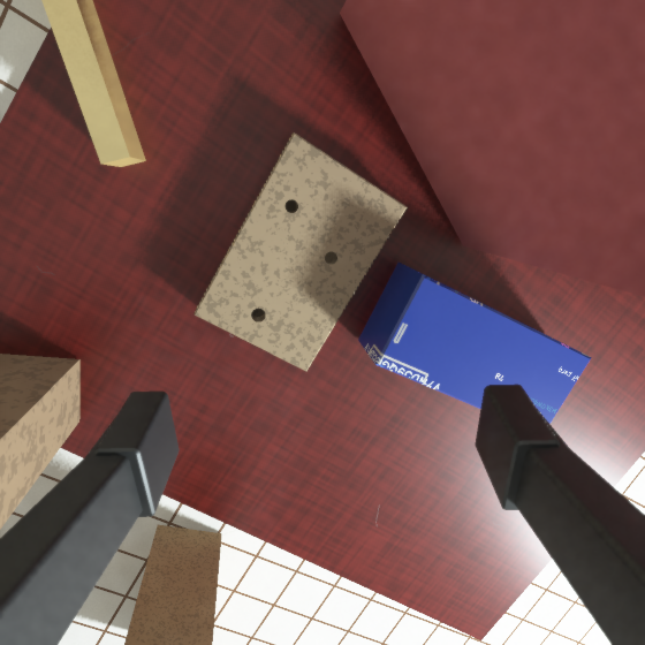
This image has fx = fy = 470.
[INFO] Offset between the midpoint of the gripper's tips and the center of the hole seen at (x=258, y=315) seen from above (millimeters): 20
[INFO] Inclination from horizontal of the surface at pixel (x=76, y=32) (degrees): 0
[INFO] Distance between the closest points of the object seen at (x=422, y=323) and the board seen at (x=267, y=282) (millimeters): 11
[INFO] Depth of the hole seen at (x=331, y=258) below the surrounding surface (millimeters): 4
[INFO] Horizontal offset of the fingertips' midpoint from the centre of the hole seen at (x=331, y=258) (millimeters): 33
